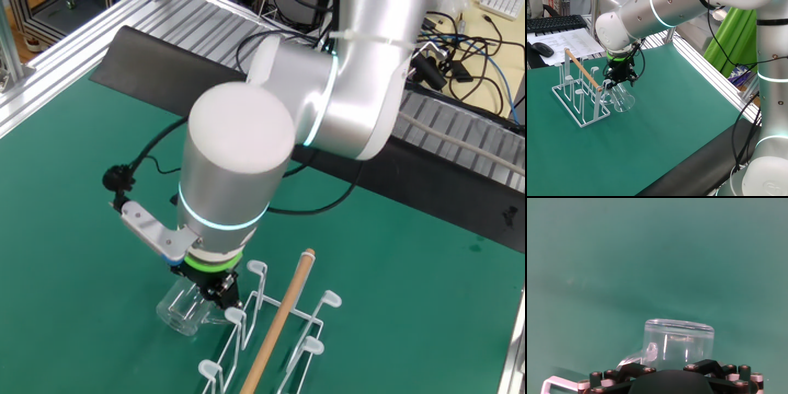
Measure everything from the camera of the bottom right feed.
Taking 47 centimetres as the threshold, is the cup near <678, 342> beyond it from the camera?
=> no
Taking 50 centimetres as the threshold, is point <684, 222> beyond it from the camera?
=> no
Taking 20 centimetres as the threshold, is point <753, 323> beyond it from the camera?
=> yes
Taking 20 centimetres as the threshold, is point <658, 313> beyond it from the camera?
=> yes
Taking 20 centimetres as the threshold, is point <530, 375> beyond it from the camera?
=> yes
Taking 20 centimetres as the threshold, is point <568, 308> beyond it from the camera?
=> yes
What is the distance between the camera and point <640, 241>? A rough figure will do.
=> ~29 centimetres
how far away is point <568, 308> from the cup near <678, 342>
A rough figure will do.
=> ~14 centimetres
